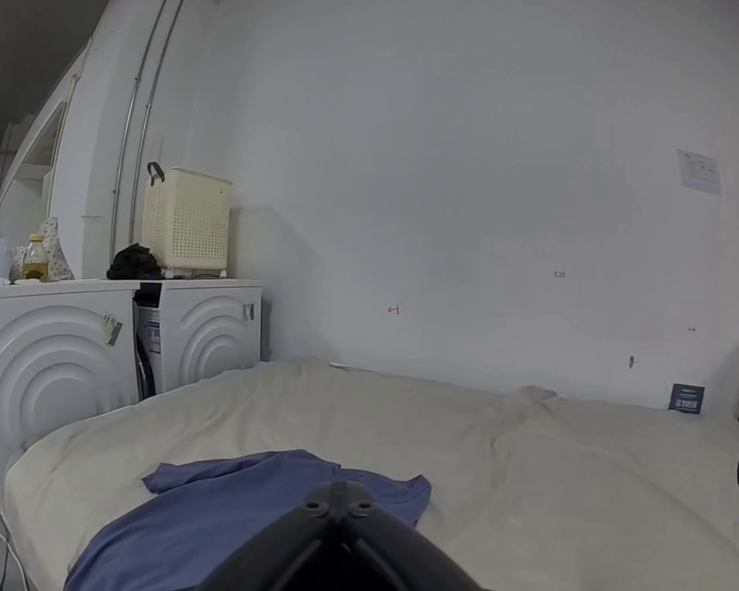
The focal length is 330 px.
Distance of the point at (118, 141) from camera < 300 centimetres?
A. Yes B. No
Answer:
A
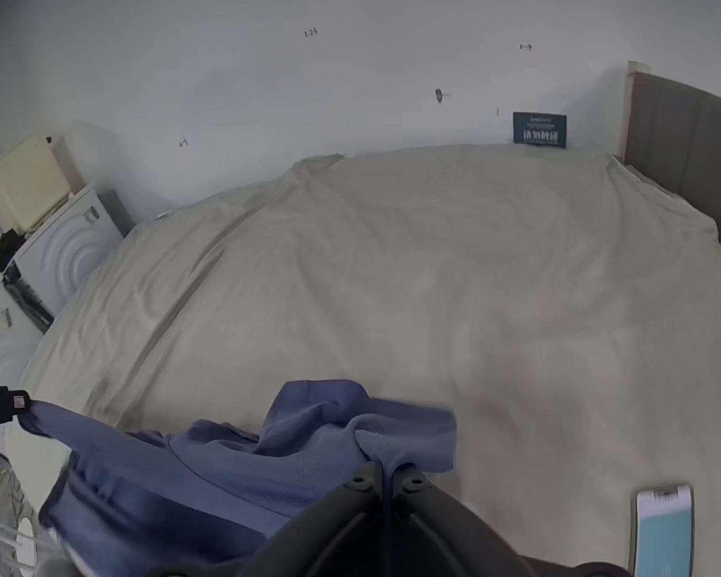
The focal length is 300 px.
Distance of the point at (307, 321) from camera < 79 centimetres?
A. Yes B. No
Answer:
A
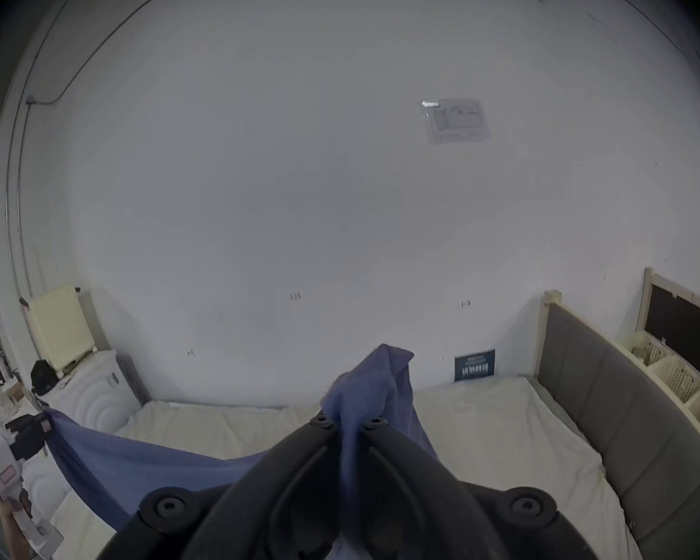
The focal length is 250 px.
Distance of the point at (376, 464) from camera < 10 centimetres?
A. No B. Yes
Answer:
B
